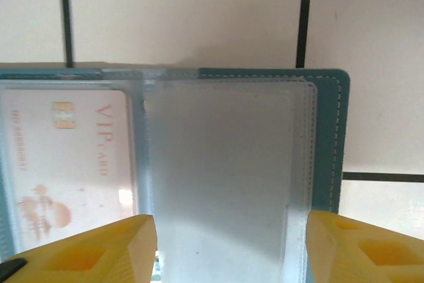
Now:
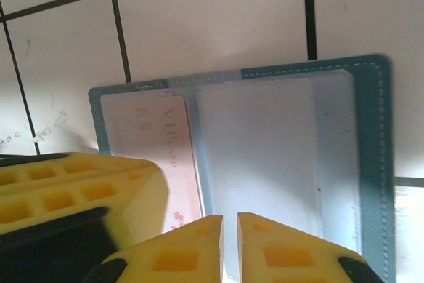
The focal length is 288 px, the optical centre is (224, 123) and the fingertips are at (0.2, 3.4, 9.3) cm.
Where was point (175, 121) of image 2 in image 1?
[111, 121]
